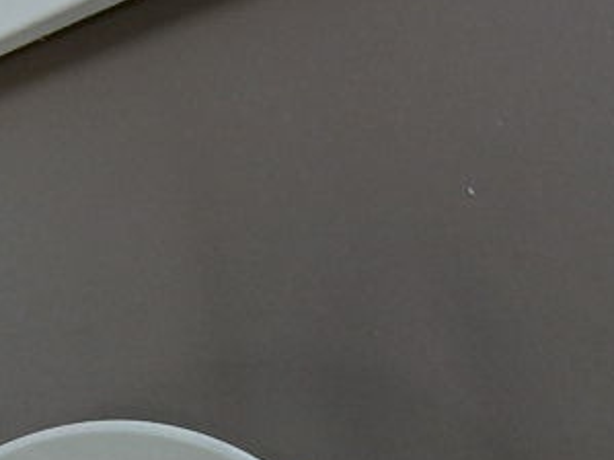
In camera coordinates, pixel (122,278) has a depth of twenty-nine centimetres.
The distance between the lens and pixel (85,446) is twenty-four centimetres.
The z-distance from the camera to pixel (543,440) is twenty-two centimetres.
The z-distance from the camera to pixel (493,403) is twenty-three centimetres.
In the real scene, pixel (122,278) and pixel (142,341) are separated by two centimetres, point to point.
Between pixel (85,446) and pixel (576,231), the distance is fourteen centimetres.
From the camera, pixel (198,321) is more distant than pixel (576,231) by four centimetres.
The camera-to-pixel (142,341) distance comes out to twenty-eight centimetres.
